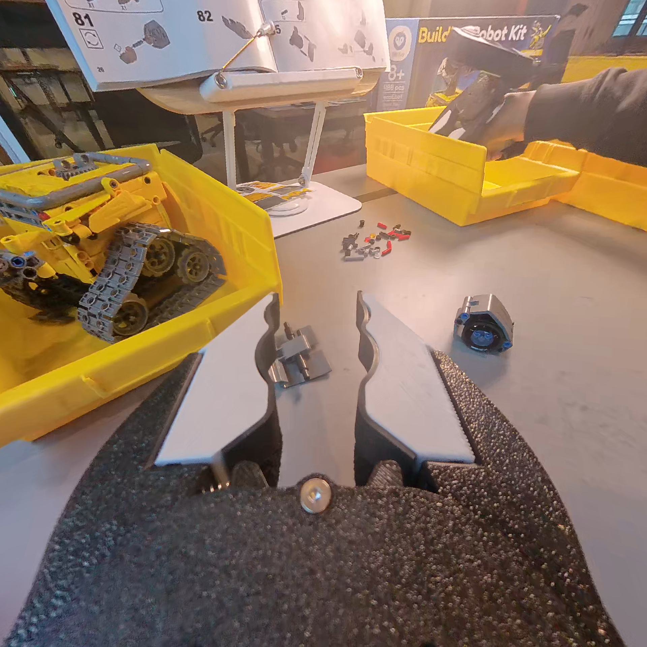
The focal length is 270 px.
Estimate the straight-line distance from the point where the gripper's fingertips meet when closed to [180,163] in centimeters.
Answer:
26.2

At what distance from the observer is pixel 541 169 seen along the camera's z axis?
0.44 m

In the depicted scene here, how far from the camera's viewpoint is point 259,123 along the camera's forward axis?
5.676ft

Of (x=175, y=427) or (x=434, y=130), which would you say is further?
(x=434, y=130)

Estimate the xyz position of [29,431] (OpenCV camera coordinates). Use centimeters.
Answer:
(-17.4, 6.4, 16.1)

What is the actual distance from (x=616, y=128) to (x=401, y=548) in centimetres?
49.8

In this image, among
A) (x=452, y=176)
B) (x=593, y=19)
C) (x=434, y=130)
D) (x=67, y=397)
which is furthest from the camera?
(x=593, y=19)

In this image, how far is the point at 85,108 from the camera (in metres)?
1.49

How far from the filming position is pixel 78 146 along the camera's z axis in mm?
2621

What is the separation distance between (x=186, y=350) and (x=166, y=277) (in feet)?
0.36

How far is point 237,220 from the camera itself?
234 millimetres

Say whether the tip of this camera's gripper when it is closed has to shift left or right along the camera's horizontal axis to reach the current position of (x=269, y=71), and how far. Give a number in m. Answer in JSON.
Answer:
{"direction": "left", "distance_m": 0.058}

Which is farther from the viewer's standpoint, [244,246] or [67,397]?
[244,246]

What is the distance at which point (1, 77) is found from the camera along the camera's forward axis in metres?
2.36

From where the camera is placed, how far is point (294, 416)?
0.641 ft

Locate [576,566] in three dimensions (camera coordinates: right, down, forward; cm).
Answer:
(4.4, 4.2, 4.7)

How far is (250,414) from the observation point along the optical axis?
7.2cm

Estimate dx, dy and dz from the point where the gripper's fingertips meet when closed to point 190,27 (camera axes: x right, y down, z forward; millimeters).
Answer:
(-119, -251, 90)

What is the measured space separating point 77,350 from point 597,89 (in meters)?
0.60

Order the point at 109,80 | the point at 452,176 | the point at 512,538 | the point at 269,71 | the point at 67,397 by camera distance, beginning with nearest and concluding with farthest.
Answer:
the point at 512,538 → the point at 67,397 → the point at 109,80 → the point at 269,71 → the point at 452,176

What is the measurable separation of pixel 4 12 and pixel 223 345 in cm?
167.4

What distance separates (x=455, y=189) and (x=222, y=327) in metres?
0.37

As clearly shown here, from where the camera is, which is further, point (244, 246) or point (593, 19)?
point (593, 19)

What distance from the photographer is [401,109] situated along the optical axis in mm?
553

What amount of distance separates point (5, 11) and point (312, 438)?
5.569ft

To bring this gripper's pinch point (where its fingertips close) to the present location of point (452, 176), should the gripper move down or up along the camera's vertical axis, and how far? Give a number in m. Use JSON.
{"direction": "up", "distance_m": 0.189}

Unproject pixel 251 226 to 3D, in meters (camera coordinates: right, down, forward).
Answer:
(-0.058, -0.078, 0.218)
